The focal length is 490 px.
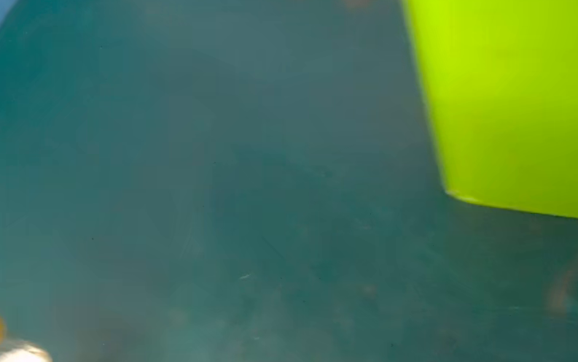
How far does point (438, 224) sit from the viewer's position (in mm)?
407

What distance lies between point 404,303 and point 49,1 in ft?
2.11

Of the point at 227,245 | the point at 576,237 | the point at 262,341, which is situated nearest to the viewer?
the point at 576,237

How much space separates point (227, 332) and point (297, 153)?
0.17m

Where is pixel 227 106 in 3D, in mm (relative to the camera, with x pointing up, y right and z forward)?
(76, -66, 521)

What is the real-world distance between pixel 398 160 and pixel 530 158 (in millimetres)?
129

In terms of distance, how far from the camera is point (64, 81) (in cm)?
62.3

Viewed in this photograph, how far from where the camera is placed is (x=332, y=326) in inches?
15.77

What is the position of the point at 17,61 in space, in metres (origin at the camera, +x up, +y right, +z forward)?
(0.159, -0.385, 0.673)

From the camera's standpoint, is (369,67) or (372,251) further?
(369,67)

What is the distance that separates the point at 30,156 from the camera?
1.934 feet

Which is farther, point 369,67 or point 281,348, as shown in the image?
point 369,67

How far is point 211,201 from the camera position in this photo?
48.2 cm

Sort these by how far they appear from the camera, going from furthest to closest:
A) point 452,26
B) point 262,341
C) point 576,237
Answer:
point 262,341 → point 576,237 → point 452,26

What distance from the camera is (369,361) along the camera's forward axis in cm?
38.3

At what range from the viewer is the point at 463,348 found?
1.201 feet

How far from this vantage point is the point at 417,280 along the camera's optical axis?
395 millimetres

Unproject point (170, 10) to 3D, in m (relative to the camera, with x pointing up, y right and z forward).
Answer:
(0.201, -0.149, 0.607)

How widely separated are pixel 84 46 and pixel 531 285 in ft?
1.89

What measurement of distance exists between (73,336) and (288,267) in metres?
0.23

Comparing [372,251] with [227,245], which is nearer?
[372,251]

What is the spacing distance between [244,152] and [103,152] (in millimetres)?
180

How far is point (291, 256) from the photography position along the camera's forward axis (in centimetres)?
43.5
